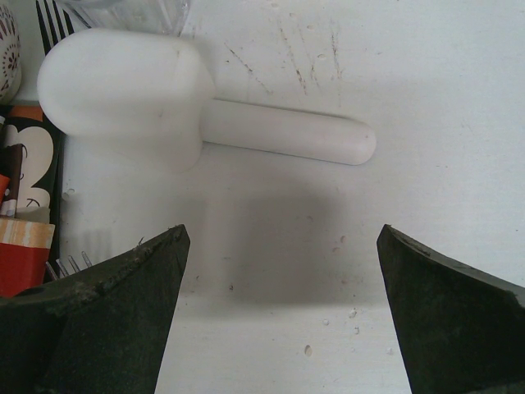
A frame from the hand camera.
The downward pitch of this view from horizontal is 75°.
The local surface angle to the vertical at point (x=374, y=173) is 90°.
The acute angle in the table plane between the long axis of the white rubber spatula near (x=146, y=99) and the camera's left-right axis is 12°.
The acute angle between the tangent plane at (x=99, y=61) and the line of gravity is 89°.
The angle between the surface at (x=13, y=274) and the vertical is 85°.
